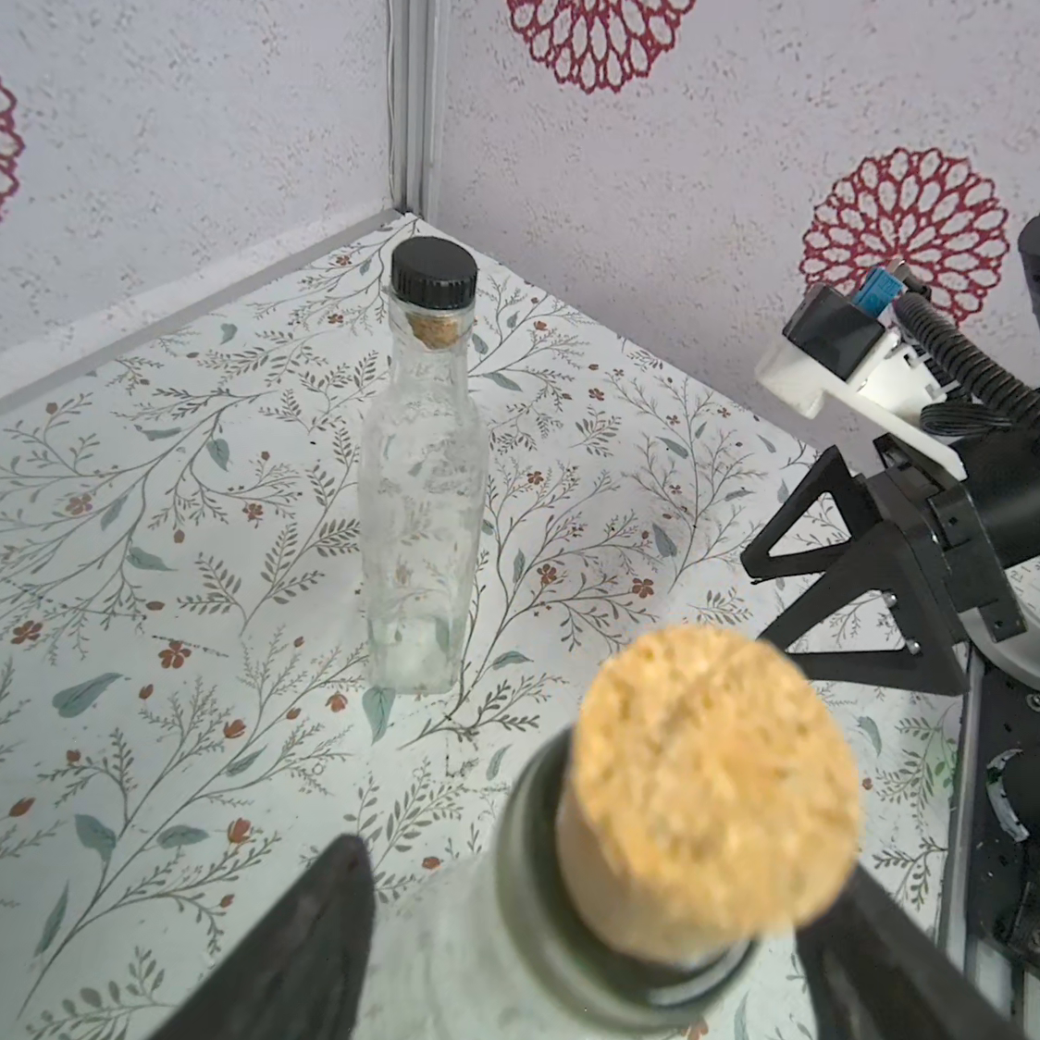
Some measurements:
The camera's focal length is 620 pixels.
the black-capped bottle at <421, 483> measured width ... 5.0 centimetres
